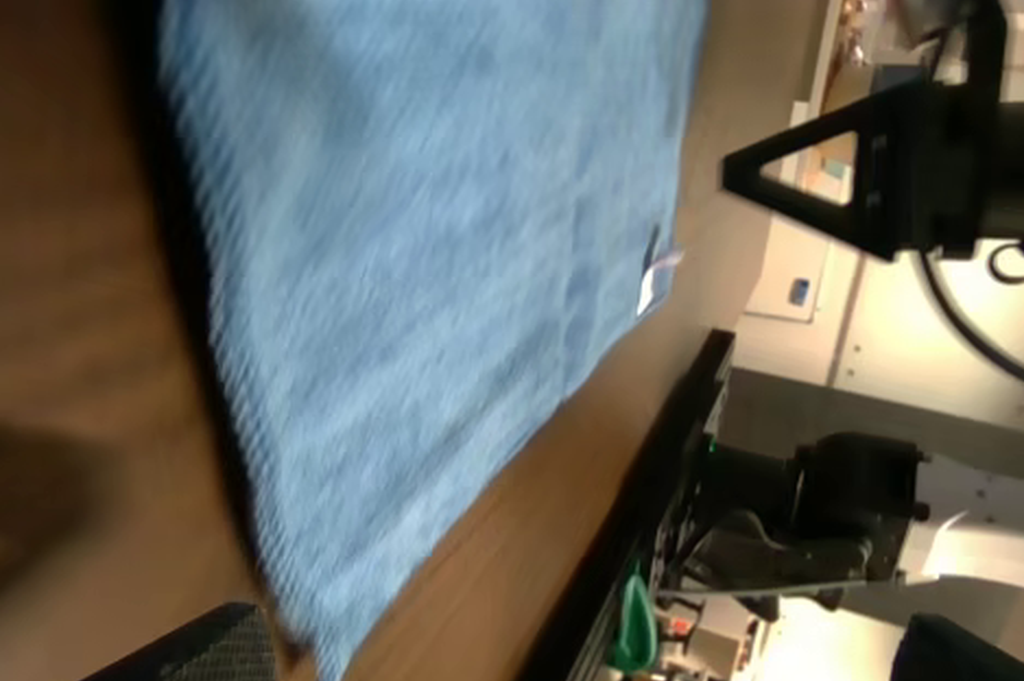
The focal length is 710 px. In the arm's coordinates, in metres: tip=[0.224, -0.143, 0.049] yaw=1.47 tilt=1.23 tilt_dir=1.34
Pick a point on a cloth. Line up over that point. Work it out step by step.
Cloth: pixel (429, 138)
Spot straight below the gripper: (196, 523)
Gap right in the picture: about 0.074 m
Gap up in the picture: about 0.044 m
Picture right, in the arm's axes = (cos(yaw), sin(yaw)) = (cos(1.47), sin(1.47)) = (0.101, 0.995)
Picture up, in the arm's axes = (-sin(yaw), cos(yaw)) = (-0.995, 0.101)
Move = gap right * picture right + gap up * picture up = 0.074 * (0.101, 0.995) + 0.044 * (-0.995, 0.101) = (-0.036, 0.078) m
Goal = tip + move = (0.224, -0.143) + (-0.036, 0.078) = (0.188, -0.065) m
Distance to move = sqrt((-0.036)^2 + 0.078^2) = 0.086 m
Lined up already (within 0.02 m)? 0.086 >= 0.02, so no
